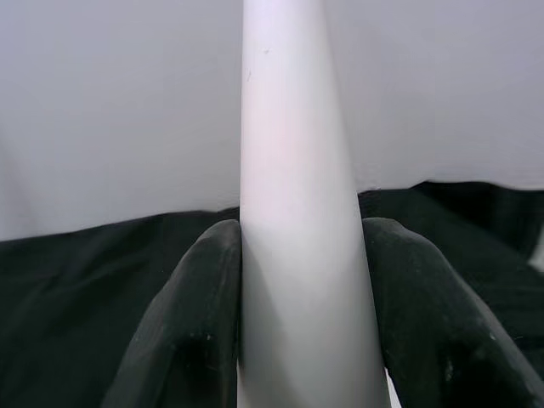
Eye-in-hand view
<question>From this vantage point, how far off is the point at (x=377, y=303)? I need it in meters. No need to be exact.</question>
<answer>approx. 0.08m</answer>
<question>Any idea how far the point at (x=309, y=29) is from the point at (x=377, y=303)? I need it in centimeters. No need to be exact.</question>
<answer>approx. 8cm</answer>
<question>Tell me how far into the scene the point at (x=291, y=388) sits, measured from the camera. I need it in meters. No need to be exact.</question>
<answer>approx. 0.07m</answer>
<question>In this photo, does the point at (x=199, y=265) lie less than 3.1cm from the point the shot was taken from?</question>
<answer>no</answer>
